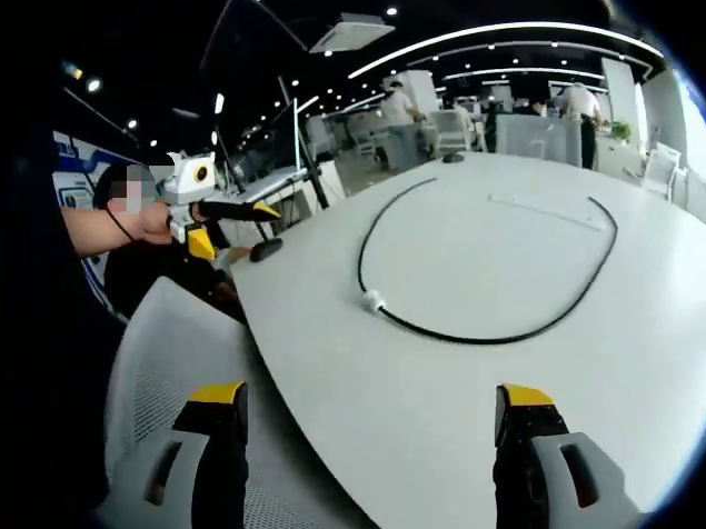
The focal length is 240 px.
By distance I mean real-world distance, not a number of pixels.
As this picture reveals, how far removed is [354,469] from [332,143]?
18.542ft

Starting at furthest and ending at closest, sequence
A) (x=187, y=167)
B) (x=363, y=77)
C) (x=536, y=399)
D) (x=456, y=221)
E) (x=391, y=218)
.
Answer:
(x=363, y=77)
(x=391, y=218)
(x=456, y=221)
(x=187, y=167)
(x=536, y=399)

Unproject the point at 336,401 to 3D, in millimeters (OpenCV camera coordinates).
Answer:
(-18, 140, 211)

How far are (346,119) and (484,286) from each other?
5600 mm

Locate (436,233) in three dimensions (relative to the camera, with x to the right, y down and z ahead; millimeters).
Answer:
(158, -59, 426)

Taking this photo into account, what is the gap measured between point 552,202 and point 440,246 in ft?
1.115

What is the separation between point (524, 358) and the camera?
6.92 inches

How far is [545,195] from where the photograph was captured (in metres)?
0.438

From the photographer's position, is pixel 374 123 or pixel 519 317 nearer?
pixel 519 317

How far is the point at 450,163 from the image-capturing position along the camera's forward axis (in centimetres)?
88.1

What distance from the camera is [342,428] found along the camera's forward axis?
0.604ft

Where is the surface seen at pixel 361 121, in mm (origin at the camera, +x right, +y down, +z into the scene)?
(171, -3322, 4739)

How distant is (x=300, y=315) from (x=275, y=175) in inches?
26.66

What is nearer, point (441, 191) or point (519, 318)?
point (519, 318)

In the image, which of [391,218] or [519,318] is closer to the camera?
[519,318]

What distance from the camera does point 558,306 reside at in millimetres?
202

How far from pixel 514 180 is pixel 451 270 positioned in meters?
0.492

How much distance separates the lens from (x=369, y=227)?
1.771 ft

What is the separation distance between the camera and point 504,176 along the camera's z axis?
613 millimetres

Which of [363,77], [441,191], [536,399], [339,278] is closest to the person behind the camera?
[536,399]

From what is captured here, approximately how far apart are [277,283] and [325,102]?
5546 millimetres

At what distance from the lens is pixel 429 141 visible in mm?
3059

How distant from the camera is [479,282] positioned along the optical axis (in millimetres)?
287
